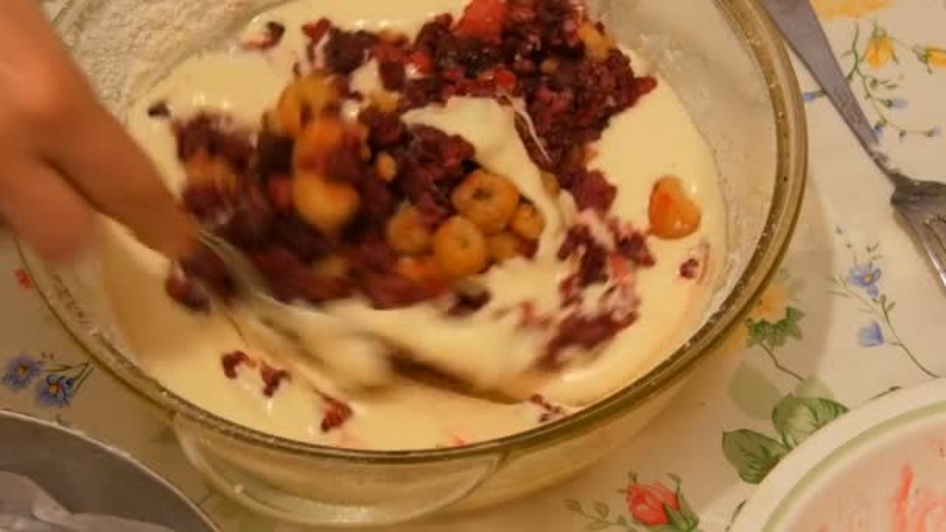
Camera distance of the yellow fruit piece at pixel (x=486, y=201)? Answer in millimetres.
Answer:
The estimated depth of the yellow fruit piece at pixel (x=486, y=201) from the camera is 558 millimetres.
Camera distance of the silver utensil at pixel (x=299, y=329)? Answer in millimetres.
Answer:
The estimated depth of the silver utensil at pixel (x=299, y=329) from the camera is 544 millimetres.
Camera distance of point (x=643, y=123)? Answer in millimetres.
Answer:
The estimated depth of point (x=643, y=123) from the camera is 605 millimetres.
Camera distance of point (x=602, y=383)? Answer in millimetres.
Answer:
The estimated depth of point (x=602, y=383) from the camera is 539 millimetres.
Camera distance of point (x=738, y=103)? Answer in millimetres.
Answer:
The estimated depth of point (x=738, y=103) from the camera is 590 millimetres.
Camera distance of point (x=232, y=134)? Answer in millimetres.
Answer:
The estimated depth of point (x=232, y=134) from the camera is 601 millimetres.
